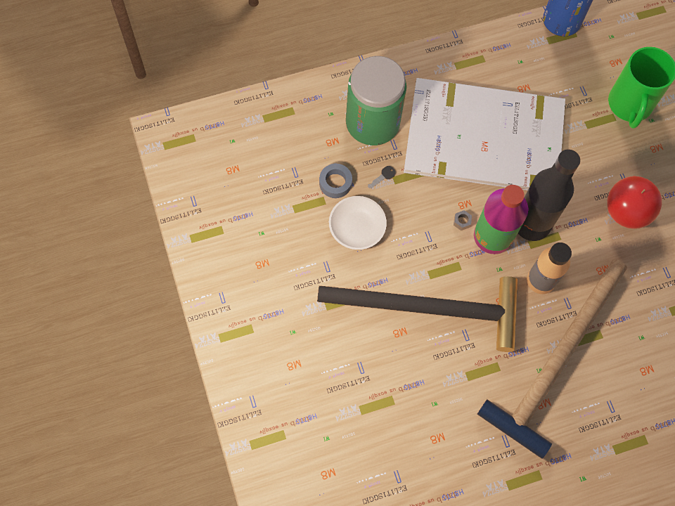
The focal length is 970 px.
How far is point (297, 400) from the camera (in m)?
1.415
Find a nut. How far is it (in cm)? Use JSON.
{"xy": [465, 216], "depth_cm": 151.3}
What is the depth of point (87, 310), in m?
2.416
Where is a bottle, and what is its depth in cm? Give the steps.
Position in the image: (500, 219)
Endpoints: (483, 209), (520, 228)
Span in pixels = sqrt((520 - 483)^2 + (228 - 209)^2) = 42 px
True span: about 5.9 cm
Distance from the camera = focal length * true span / span in pixels = 970 * 5.9 / 42 = 136.3 cm
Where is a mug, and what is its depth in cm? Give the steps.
Position in the image: (638, 95)
Endpoints: (618, 117), (664, 51)
Span in pixels = sqrt((664 - 618)^2 + (117 - 51)^2) = 80 px
True span: about 12.4 cm
Distance from the camera = focal length * true span / span in pixels = 970 * 12.4 / 80 = 150.3 cm
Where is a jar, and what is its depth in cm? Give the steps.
Position in the image: (375, 100)
Endpoints: (347, 98), (403, 102)
Span in pixels = sqrt((403 - 347)^2 + (102 - 98)^2) = 56 px
True span: about 8.4 cm
Distance from the camera = focal length * true span / span in pixels = 970 * 8.4 / 56 = 145.5 cm
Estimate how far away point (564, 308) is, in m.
1.473
